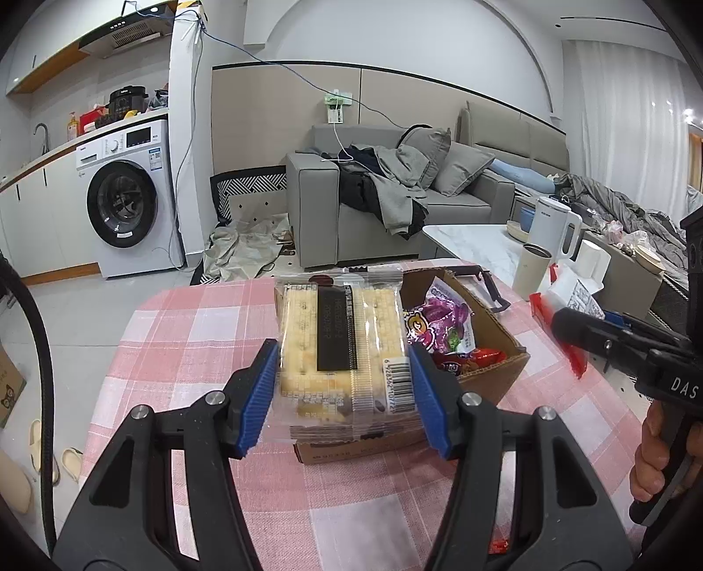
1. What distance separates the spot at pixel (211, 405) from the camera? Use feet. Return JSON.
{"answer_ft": 0.2}
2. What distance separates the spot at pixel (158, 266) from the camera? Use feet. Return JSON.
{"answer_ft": 5.6}
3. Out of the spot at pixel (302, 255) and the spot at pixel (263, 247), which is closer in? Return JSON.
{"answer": "spot at pixel (302, 255)"}
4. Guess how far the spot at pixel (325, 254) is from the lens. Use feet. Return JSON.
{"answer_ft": 5.9}
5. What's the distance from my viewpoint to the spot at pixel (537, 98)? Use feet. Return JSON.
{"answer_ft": 8.0}
